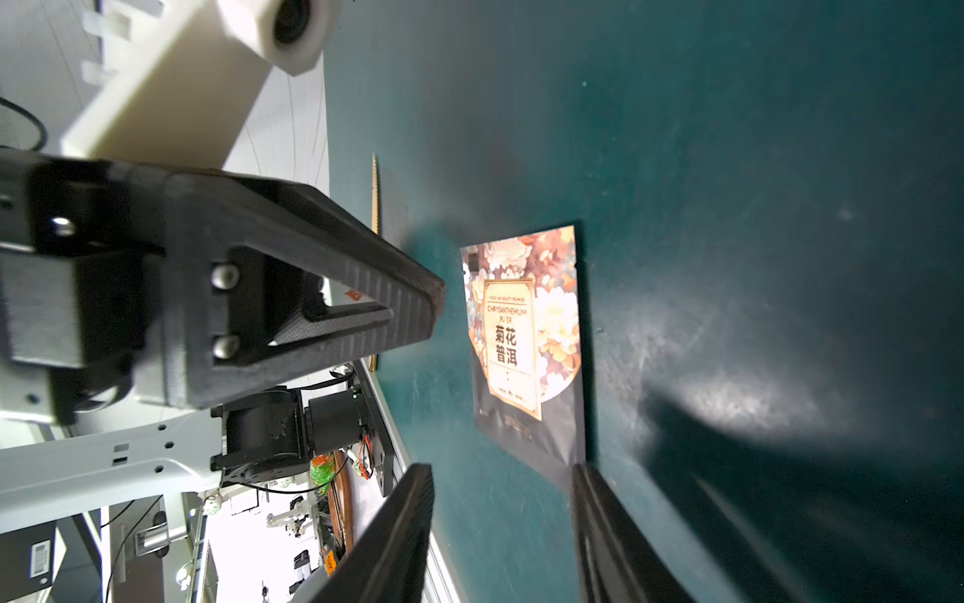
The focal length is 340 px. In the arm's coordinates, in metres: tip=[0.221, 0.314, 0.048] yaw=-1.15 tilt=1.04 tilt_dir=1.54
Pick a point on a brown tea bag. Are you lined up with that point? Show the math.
Brown tea bag: at (521, 334)
Going straight down, the gripper lands at: (590, 446)
Offset right in the picture: about -0.036 m
Offset up in the picture: about 0.030 m
Picture right, in the arm's axes = (cos(yaw), sin(yaw)) = (cos(-1.15), sin(-1.15)) = (0.408, -0.913)
Picture up, in the arm's axes = (-sin(yaw), cos(yaw)) = (0.913, 0.408)
Move = offset right * picture right + offset up * picture up = -0.036 * (0.408, -0.913) + 0.030 * (0.913, 0.408) = (0.013, 0.045) m
Goal = tip + move = (0.221, 0.314) + (0.013, 0.045) = (0.234, 0.359) m
Distance to move = sqrt(0.013^2 + 0.045^2) = 0.047 m
Lined up (within 0.02 m)? 0.047 >= 0.02, so no
